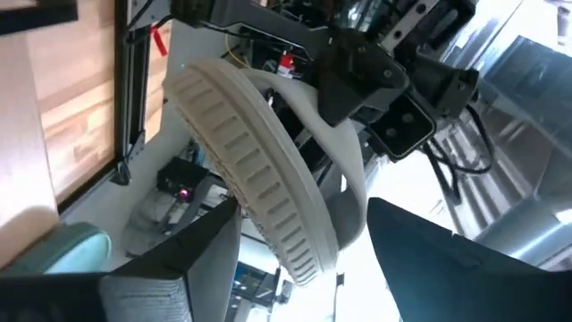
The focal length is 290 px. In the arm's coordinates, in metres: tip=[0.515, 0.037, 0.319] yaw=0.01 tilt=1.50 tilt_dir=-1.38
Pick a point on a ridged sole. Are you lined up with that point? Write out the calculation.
Ridged sole: at (255, 170)
Going straight down, the gripper lands: left of the picture
Error right in the picture ≈ 0.008 m
Error up in the picture ≈ 0.009 m
Picture right, in the arm's axes = (cos(yaw), sin(yaw)) = (cos(0.01), sin(0.01)) = (1.000, 0.010)
Picture up, in the arm's axes = (-sin(yaw), cos(yaw)) = (-0.010, 1.000)
Move = error right · picture right + error up · picture up = 0.008 · (1.000, 0.010) + 0.009 · (-0.010, 1.000) = (0.008, 0.009) m
Goal = tip + move = (0.515, 0.037) + (0.008, 0.009) = (0.523, 0.046) m
Length of the move = √(0.008² + 0.009²) = 0.012 m
Lined up (within 0.02 m)? 0.012 < 0.02, so yes
